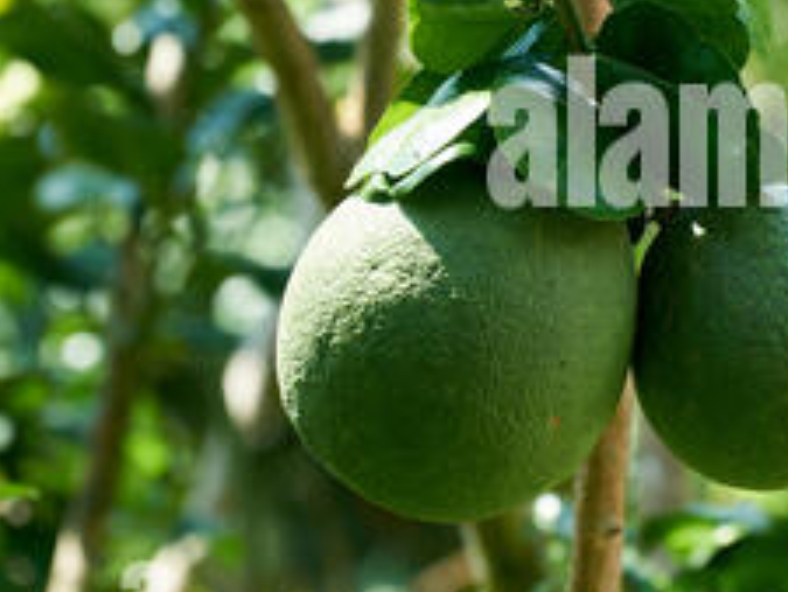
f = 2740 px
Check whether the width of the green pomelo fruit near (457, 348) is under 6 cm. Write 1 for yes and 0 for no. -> 0
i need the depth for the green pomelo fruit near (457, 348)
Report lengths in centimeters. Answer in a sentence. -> The distance from the camera to the green pomelo fruit near (457, 348) is 106.4 cm.
